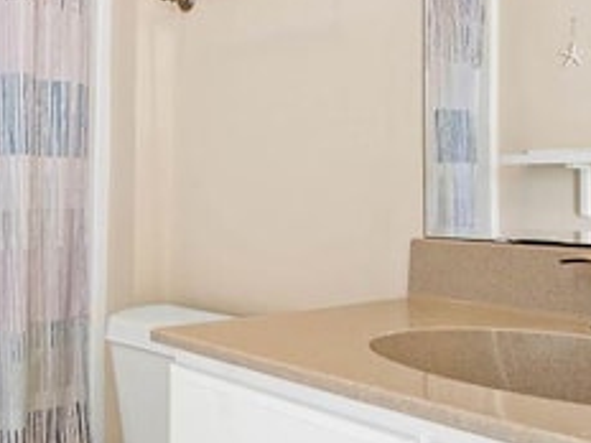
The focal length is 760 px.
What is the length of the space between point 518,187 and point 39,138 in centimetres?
98

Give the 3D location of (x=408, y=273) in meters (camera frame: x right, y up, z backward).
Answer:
(0.18, -0.09, -1.34)

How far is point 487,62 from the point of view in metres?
1.27

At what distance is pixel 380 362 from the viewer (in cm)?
83

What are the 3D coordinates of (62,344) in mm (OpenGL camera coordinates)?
(-535, -282, -1657)

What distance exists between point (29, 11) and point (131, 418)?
907mm

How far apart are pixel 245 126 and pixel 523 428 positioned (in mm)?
1083

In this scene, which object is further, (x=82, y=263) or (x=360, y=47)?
(x=82, y=263)

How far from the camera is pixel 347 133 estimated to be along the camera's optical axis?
143cm

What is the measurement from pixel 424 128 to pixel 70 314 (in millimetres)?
883

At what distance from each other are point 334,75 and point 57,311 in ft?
2.62

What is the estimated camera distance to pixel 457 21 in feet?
4.25

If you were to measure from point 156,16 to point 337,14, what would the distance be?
21.3 inches

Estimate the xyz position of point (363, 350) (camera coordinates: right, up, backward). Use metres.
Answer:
(0.07, -0.15, -0.89)

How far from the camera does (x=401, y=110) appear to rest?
1360 millimetres

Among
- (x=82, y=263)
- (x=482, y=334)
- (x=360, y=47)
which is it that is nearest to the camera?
(x=482, y=334)

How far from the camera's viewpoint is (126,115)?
1.75 meters

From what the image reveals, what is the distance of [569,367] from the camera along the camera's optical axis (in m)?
1.02

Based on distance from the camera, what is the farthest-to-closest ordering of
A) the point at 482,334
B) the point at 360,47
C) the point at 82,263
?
the point at 82,263 → the point at 360,47 → the point at 482,334

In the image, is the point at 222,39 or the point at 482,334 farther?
the point at 222,39

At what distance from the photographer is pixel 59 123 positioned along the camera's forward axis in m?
1.64

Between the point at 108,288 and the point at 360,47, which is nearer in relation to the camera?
the point at 360,47

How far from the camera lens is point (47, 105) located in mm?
1617
